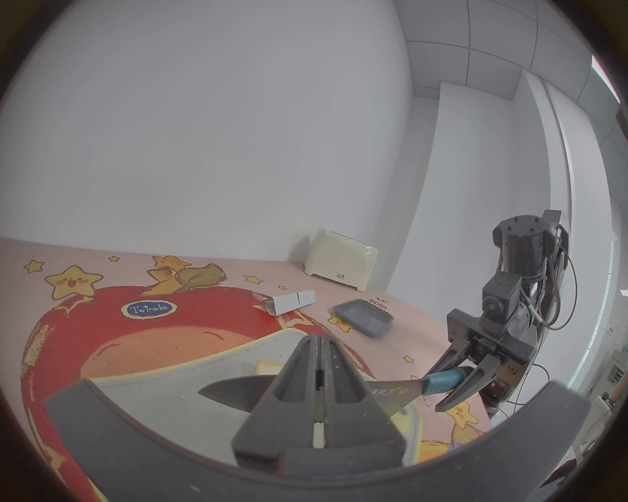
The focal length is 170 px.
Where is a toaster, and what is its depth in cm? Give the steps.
Location: (339, 259)
Endpoints: (309, 249), (372, 271)
Apparent size = √((372 - 309)² + (271 - 249)²) = 67 px
Physical size ≈ 23.5 cm
Distance from the camera = focal length × physical size / apparent size = 170 × 23.5 / 67 = 59.6 cm
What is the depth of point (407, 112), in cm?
127.8
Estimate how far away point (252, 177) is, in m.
0.392
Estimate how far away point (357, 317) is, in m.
0.350
